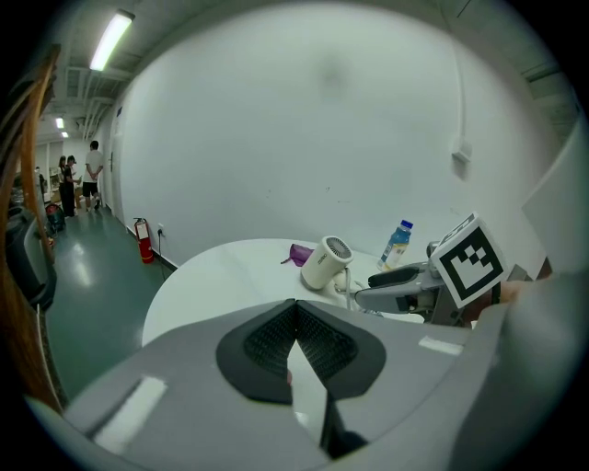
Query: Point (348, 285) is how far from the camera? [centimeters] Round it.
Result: Roughly 24 centimeters.
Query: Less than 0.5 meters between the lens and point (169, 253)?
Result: No.
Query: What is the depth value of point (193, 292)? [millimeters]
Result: Roughly 229 millimeters.
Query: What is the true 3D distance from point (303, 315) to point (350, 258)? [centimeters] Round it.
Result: Roughly 20 centimeters.
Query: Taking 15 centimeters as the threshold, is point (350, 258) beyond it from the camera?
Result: Yes.
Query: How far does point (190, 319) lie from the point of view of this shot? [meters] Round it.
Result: Roughly 0.18 meters.
